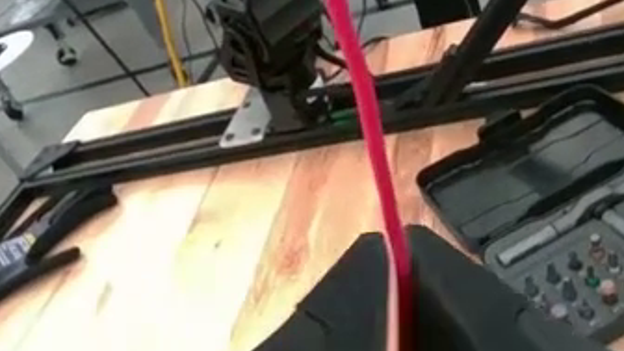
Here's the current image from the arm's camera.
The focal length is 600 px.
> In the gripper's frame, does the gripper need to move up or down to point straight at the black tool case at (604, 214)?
It's down.
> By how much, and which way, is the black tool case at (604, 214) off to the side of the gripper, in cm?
It's 15.1 centimetres to the right.
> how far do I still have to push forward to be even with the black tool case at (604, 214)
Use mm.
236 millimetres in the pointing direction.
